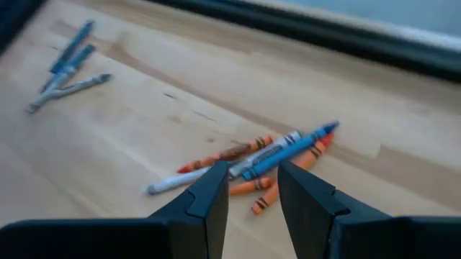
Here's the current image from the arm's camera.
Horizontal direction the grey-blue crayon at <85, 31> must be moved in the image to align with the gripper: right.
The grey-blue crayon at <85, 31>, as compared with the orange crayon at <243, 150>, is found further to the left in the image.
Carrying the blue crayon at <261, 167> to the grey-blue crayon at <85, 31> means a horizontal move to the left in the frame.
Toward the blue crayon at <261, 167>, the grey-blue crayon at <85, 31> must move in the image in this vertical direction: down.
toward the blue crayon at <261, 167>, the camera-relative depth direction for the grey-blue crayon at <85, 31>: closer
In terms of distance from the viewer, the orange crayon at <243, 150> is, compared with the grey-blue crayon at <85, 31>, closer.
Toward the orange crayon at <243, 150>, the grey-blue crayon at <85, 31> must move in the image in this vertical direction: down.
